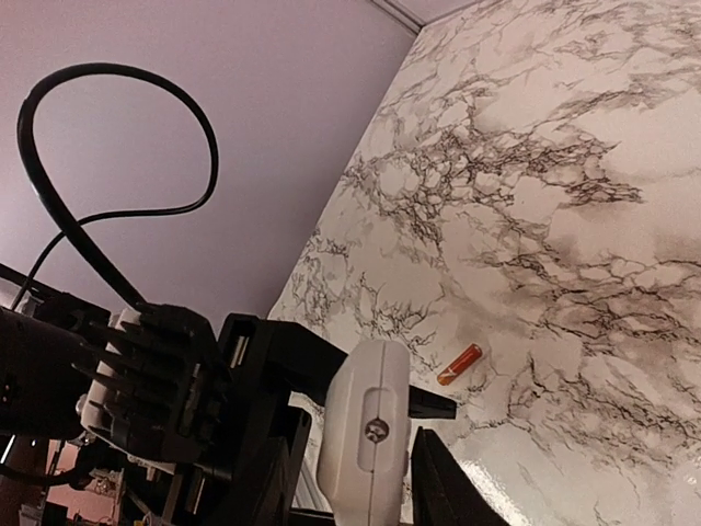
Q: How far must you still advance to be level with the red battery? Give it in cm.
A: ~15.2 centimeters.
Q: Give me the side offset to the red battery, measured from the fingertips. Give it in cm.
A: Right: 10.0 centimeters.
